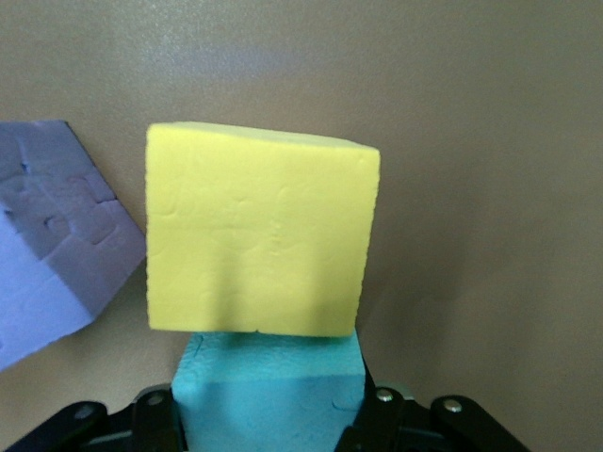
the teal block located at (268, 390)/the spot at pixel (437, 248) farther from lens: The spot at pixel (437, 248).
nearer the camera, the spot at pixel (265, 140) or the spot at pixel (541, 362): The spot at pixel (265, 140).
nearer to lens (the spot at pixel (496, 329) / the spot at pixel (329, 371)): The spot at pixel (329, 371).
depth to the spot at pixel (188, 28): 13.6 centimeters.
